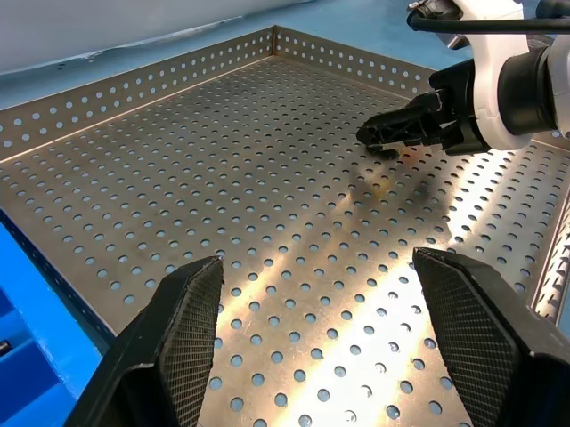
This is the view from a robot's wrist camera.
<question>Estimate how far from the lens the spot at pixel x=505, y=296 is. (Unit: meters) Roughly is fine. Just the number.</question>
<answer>0.07</answer>
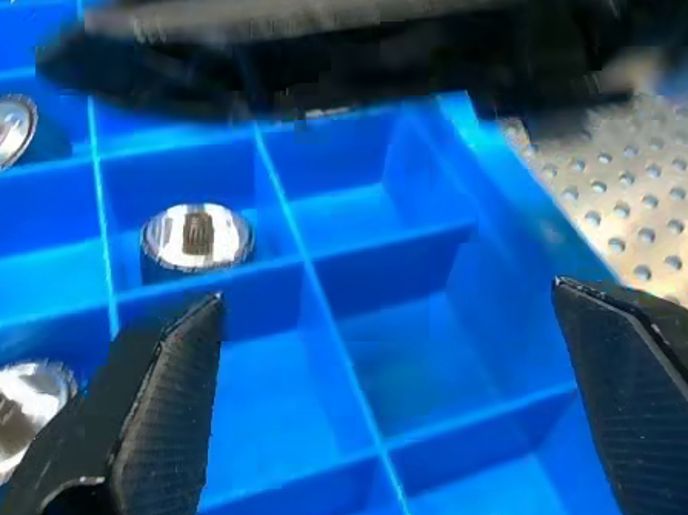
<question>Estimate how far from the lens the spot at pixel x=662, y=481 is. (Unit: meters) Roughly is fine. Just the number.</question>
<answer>0.08</answer>
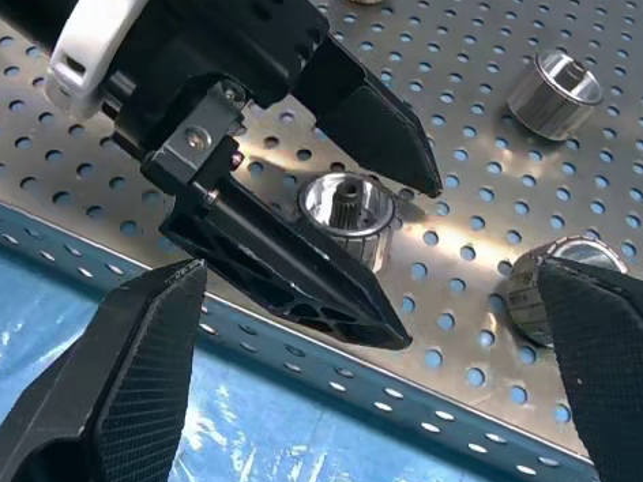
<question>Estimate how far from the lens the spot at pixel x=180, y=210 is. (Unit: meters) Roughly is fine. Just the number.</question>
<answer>0.14</answer>
